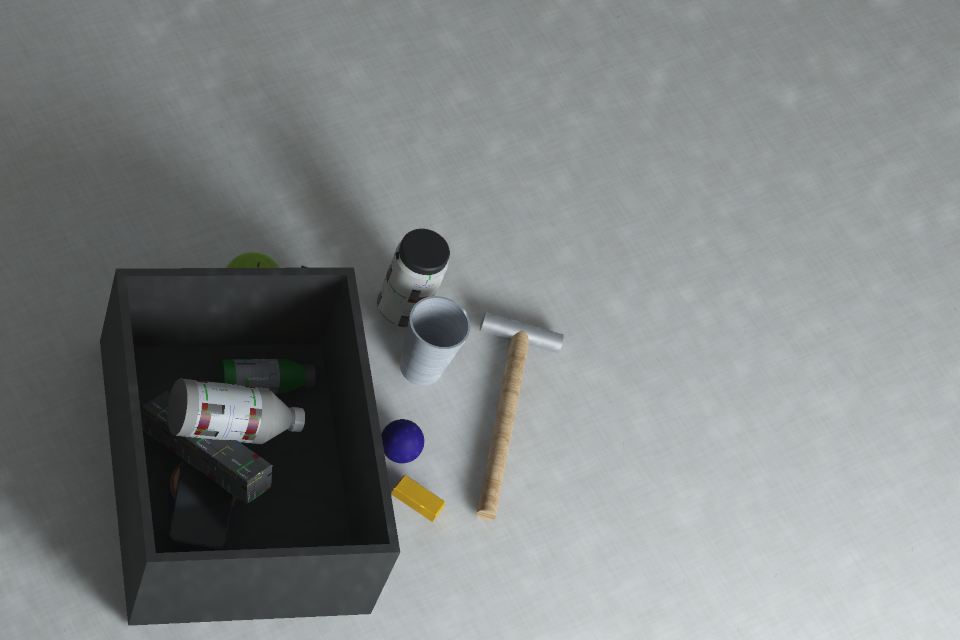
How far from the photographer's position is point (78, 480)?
301.5 cm

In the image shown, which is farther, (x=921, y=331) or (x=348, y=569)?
(x=921, y=331)

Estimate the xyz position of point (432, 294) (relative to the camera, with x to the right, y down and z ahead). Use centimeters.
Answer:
(-6.2, -3.3, 319.8)

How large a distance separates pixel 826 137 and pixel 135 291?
3.735 ft

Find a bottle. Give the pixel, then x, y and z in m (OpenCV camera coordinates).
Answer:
[267,374], at (-0.270, 0.069, 3.105)

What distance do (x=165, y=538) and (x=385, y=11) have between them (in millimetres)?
931

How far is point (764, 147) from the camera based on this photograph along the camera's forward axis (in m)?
3.579

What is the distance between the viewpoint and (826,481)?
328.9cm

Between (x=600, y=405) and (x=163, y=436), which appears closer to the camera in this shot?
(x=163, y=436)

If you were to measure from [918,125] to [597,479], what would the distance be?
857mm

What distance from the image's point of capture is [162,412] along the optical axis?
3.012 m

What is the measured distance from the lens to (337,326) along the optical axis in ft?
10.227

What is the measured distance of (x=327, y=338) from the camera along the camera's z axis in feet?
10.402

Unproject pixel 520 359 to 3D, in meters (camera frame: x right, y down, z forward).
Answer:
(0.054, 0.052, 3.242)

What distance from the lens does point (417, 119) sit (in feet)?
11.312

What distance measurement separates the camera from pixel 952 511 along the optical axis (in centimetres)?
331.3

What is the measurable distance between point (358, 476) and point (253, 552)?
0.769ft

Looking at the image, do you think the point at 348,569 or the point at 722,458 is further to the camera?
the point at 722,458

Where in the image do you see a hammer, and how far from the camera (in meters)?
[508, 399], 3.203 meters
